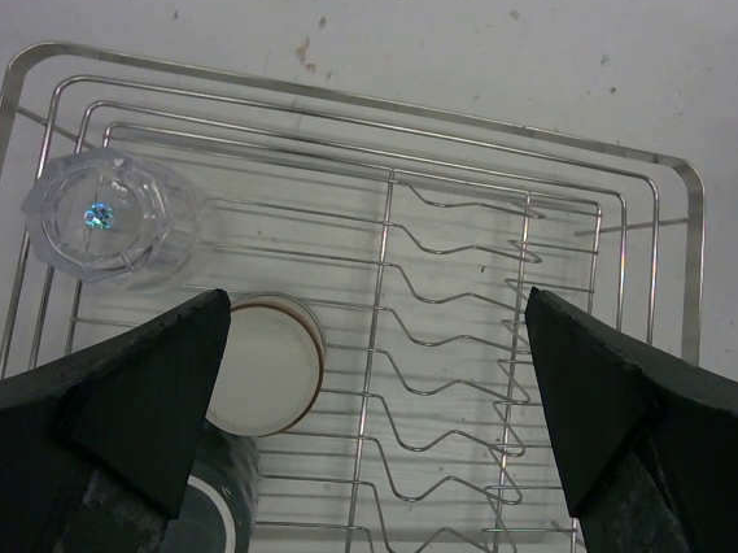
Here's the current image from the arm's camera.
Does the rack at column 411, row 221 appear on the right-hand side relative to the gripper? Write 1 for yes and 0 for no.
1

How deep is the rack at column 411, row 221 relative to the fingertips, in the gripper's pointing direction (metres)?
0.197 metres more.

